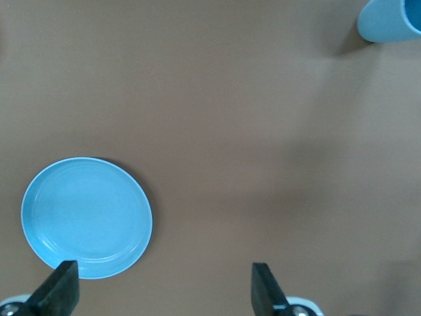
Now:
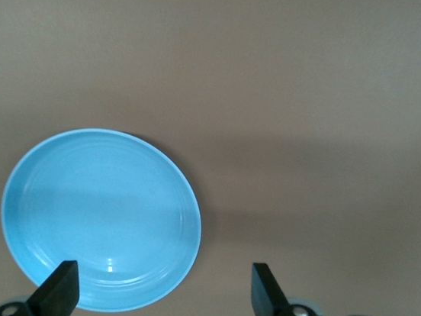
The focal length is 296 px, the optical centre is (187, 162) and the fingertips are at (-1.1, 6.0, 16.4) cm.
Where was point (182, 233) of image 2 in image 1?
[141, 222]
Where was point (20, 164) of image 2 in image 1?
[30, 185]
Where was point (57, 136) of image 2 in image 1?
[53, 164]
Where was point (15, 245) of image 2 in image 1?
[32, 239]
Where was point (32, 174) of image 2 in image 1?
[39, 190]
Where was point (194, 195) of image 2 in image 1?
[145, 196]
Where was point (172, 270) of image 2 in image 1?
[137, 246]
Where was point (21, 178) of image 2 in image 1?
[32, 193]
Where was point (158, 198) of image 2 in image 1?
[123, 199]
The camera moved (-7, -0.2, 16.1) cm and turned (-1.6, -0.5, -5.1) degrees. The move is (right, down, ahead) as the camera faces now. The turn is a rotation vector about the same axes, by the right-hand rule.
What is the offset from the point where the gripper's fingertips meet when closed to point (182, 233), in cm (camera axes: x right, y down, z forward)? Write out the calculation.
Match in image 1: (141, 222)
Lens distortion: small
With the camera's turn undone = (141, 222) rotated by (1.6, 0.5, 5.1) degrees = (139, 209)
Parallax in x = 139 - 182 = -43 px
Pixels from centre = 139 - 187 = -48 px
Depth = (focal length * move right - pixels from centre * move ahead) / parallax = (296 * (-7) - (-48) * 16.1) / (-43) = (-2072 - (-772.8)) / (-43) = -1299.2 / (-43) = 30.2 cm
Right of the camera = (x - centre x) * depth / focal length = (182 - 187) * 30.2 / 296 = -0.5 cm
Down from the camera = (y - centre y) * depth / focal length = (233 - 162) * 30.2 / 296 = 7.2 cm
Offset = (right, down, depth) - fingertips = (-0.5, 7.2, 30.2) - (-1.1, 6.0, 16.4) = (0.6, 1.2, 13.8) cm
Is that point where the fingertips would close? no
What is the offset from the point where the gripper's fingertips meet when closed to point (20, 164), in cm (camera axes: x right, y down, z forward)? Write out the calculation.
Match in image 1: (30, 185)
Lens distortion: small, but the point shifts too little to triangulate reliably
Estimated depth: about 28.5 cm
Right of the camera = (x - centre x) * depth / focal length = (20 - 187) * 28.5 / 296 = -16.1 cm
Down from the camera = (y - centre y) * depth / focal length = (164 - 162) * 28.5 / 296 = 0.2 cm
Offset = (right, down, depth) - fingertips = (-16.1, 0.2, 28.5) - (-1.1, 6.0, 16.4) = (-15.0, -5.8, 12.1) cm
Is that point where the fingertips would close? no
